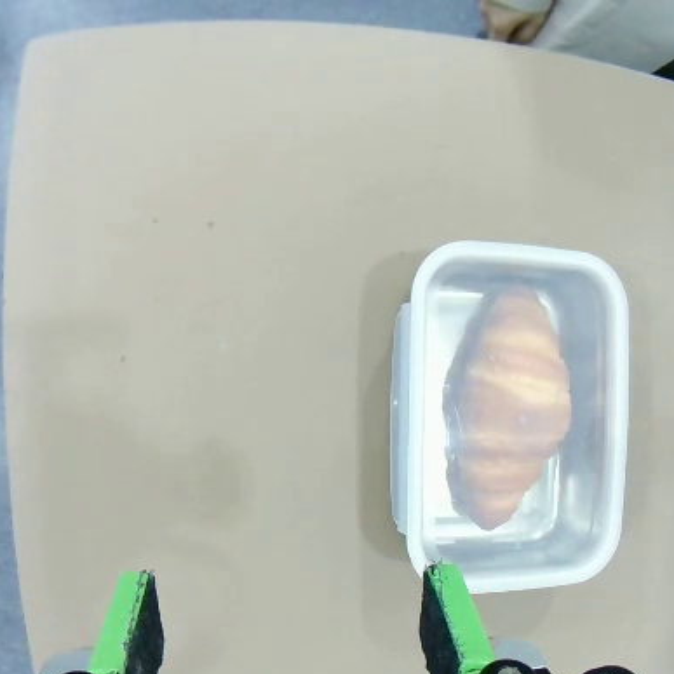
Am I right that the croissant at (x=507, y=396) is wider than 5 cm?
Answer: Yes.
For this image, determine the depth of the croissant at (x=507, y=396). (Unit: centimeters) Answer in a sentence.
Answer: The camera is separated from the croissant at (x=507, y=396) by 38.0 cm.
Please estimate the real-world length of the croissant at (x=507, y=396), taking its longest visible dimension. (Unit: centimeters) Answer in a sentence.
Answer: The estimated length of the croissant at (x=507, y=396) is 13.6 cm.
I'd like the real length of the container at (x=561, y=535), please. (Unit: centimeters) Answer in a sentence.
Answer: Measured along its longest side, the container at (x=561, y=535) is about 20.9 cm.
